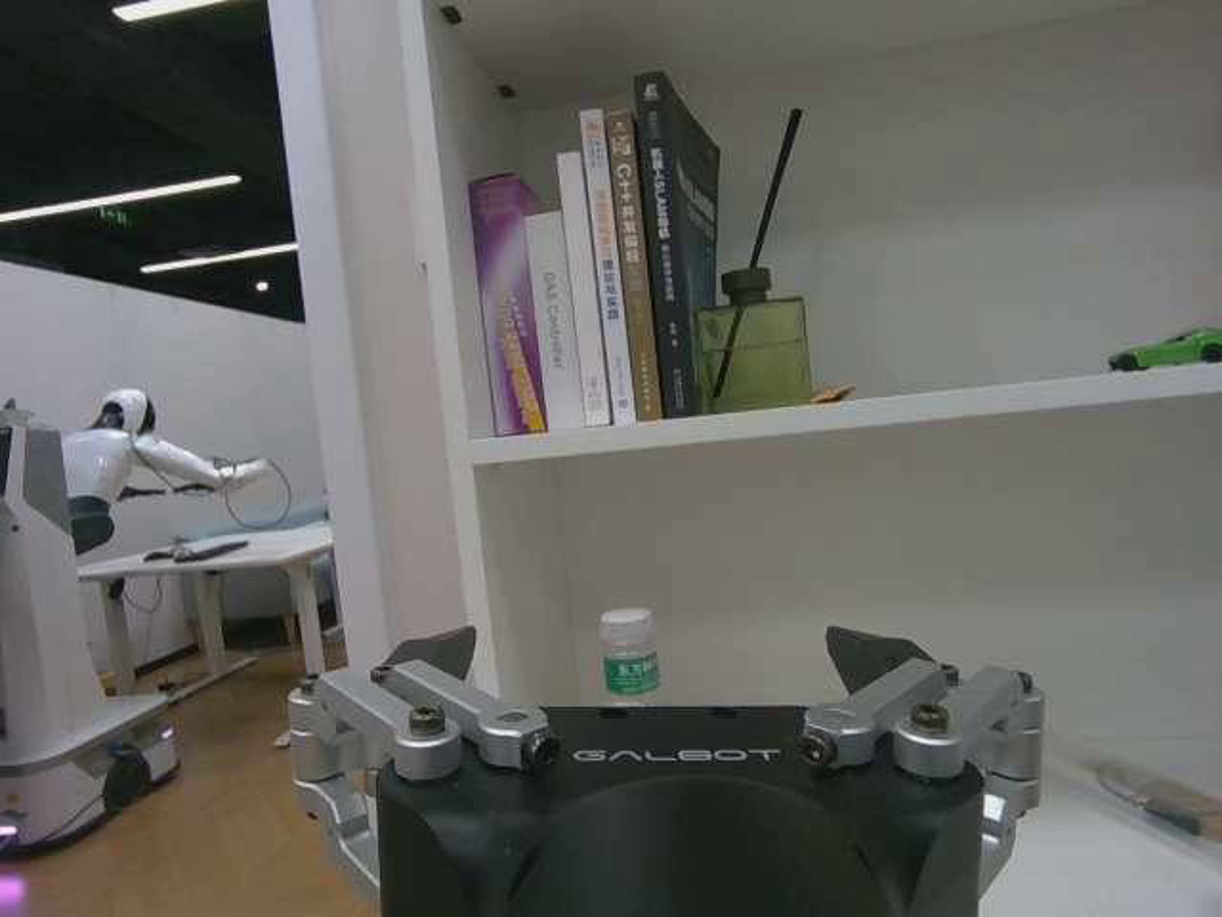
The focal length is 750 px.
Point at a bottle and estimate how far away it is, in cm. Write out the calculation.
Pixel: (625, 629)
Endpoints: (603, 658), (655, 654)
Apparent span = sqrt((655 - 603)**2 + (658 - 654)**2) = 52 px
Physical span ~ 3.8 cm
Depth = focal length * physical span / apparent span = 750 * 3.8 / 52 = 54.8 cm
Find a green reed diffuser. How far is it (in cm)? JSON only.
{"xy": [753, 339], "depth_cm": 61.3}
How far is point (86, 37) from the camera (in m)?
4.15
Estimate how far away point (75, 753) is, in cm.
225.4
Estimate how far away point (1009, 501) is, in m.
0.71
